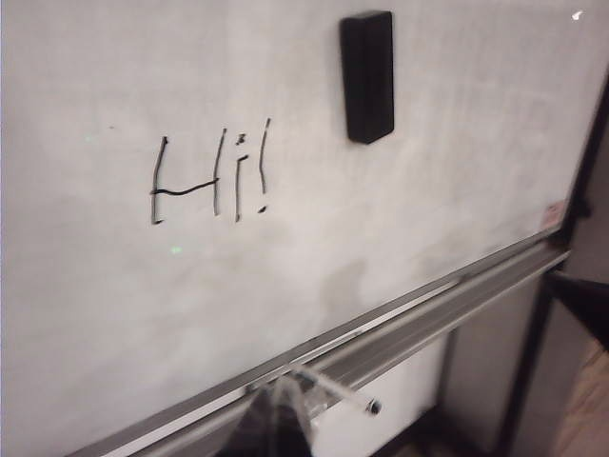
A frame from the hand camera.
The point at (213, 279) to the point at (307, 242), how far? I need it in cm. About 12.2 centimeters apart.
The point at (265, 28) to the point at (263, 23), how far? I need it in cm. About 0.4 centimeters apart.
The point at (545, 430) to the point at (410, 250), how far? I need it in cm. About 101.8 centimeters apart.
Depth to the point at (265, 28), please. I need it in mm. Depth: 362 millimeters.
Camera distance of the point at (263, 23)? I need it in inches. Its depth is about 14.1 inches.
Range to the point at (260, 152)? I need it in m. The point at (260, 152) sits about 0.405 meters away.
